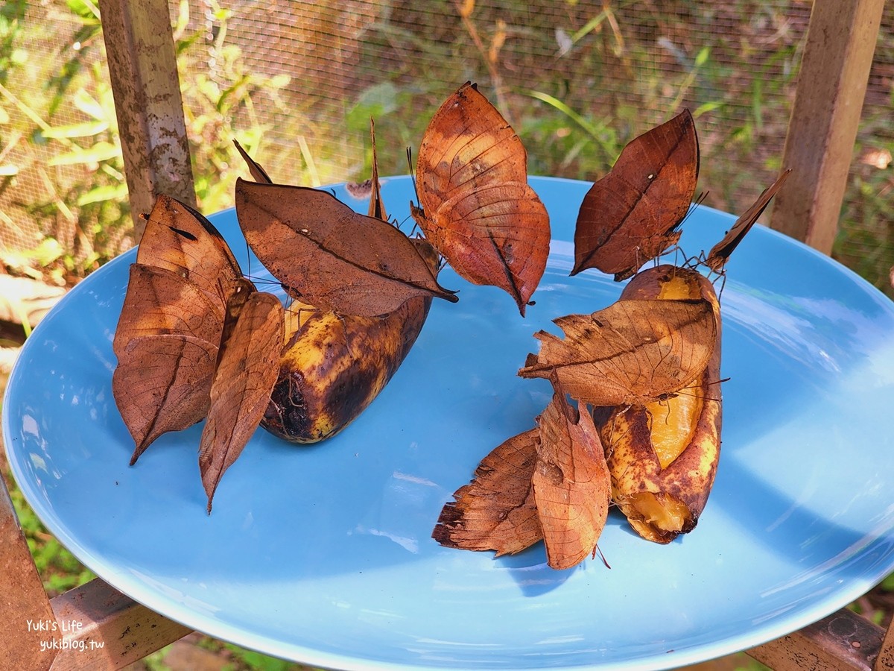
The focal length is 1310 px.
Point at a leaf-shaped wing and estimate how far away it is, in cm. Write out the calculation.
Position in the image: (480, 197)
Opposite edges: (448, 98), (521, 313)
Span in the image = sqrt((521 - 448)^2 + (313 - 98)^2) = 227 px
Real span: about 7.5 cm
Depth = focal length * real span / span in the image = 1310 * 7.5 / 227 = 43.3 cm
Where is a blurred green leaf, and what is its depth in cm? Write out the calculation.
Position in the image: (86, 155)
Opposite edges: (48, 162), (120, 149)
Span in the image = sqrt((120 - 48)^2 + (162 - 149)^2) = 73 px
Real span: about 4.2 cm
Depth = focal length * real span / span in the image = 1310 * 4.2 / 73 = 75.4 cm
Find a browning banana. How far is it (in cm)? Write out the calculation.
Position in the image: (666, 431)
Opposite edges: (655, 541), (679, 268)
Span in the image = sqrt((679 - 655)^2 + (541 - 268)^2) = 274 px
Real span: about 8.1 cm
Depth = focal length * real span / span in the image = 1310 * 8.1 / 274 = 38.7 cm
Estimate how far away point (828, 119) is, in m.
0.50
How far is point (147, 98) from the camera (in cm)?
47.3
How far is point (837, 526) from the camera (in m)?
0.38
